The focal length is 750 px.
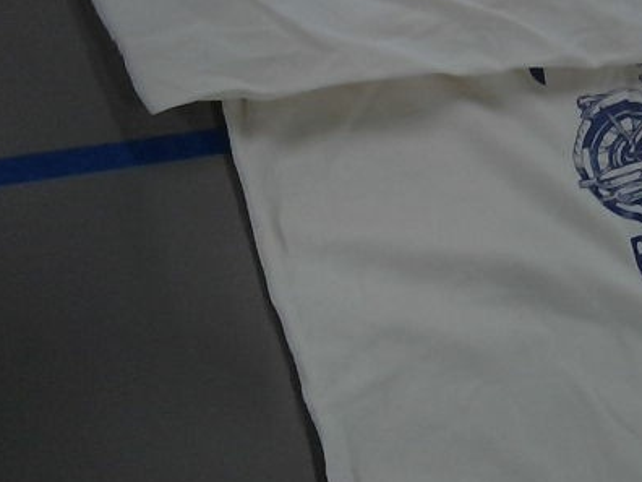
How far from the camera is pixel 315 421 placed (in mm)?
275

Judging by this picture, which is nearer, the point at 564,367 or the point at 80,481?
the point at 80,481

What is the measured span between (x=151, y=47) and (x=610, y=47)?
18.6 cm

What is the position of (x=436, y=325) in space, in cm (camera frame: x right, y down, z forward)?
(4.4, 3.2, 28.5)

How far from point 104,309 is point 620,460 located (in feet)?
0.67

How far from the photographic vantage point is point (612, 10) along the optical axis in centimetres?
31.0

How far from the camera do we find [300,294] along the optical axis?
0.918 ft

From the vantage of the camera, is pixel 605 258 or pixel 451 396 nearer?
pixel 451 396

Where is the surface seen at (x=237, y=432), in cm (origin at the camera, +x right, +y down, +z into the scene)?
(-2.9, 6.8, 27.3)

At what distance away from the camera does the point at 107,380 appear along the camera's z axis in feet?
0.89

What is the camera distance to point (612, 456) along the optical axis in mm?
291

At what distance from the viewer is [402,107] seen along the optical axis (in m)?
0.29

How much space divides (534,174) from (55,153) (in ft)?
0.60

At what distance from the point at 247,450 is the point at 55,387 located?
69 mm

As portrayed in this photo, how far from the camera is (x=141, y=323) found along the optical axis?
274mm

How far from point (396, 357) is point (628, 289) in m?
0.10

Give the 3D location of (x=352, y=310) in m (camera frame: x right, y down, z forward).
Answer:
(0.012, 0.026, 0.282)

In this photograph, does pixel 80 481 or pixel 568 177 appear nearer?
pixel 80 481

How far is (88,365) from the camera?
0.888ft

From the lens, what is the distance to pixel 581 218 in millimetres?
302

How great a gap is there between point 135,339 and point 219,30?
0.12 meters
